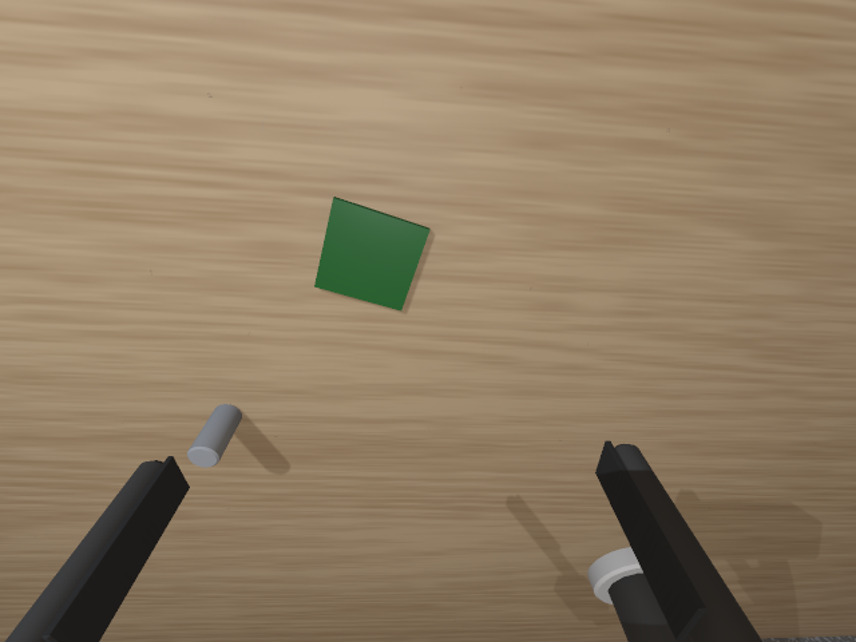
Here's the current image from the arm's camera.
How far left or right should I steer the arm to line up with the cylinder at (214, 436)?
0.134 m to the left.
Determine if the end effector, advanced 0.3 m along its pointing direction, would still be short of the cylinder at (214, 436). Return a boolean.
false
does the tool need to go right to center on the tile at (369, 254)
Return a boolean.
false
